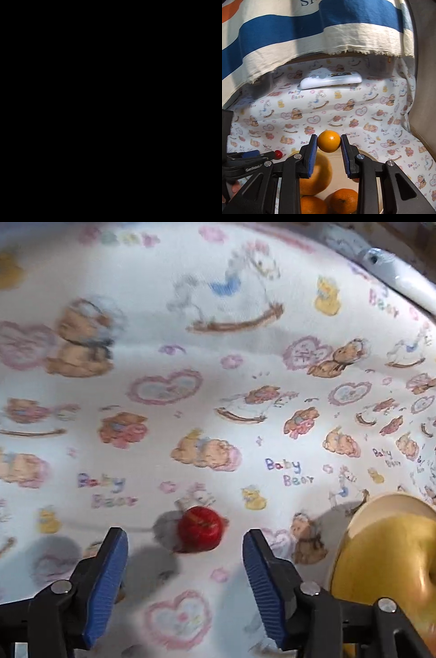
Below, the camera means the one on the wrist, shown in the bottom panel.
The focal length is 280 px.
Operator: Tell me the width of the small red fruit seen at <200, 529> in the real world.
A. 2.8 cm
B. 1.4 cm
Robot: A.
